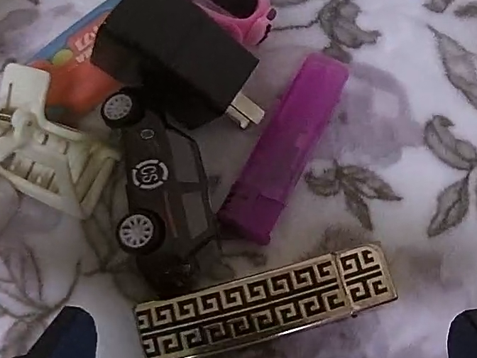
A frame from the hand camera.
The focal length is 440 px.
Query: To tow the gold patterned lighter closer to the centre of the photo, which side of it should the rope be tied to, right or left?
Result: Left
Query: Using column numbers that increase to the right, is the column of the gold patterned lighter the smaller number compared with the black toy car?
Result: No
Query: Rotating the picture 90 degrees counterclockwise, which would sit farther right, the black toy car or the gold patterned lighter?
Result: The gold patterned lighter
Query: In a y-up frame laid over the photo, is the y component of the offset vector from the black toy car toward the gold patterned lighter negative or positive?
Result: Negative
